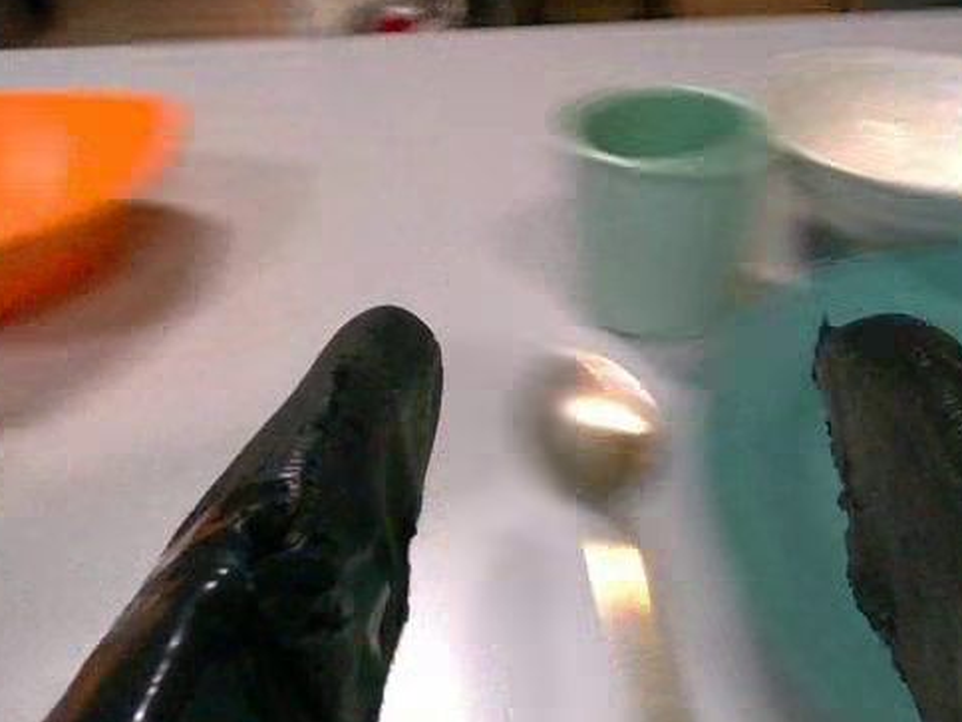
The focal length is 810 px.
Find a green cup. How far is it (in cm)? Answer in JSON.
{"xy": [670, 243], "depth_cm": 29.7}
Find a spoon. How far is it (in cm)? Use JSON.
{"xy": [597, 418], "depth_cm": 27.9}
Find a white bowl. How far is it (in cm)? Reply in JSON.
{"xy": [901, 144], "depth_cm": 40.1}
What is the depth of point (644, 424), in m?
0.276
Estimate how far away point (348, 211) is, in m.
0.414
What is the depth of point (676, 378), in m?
0.297
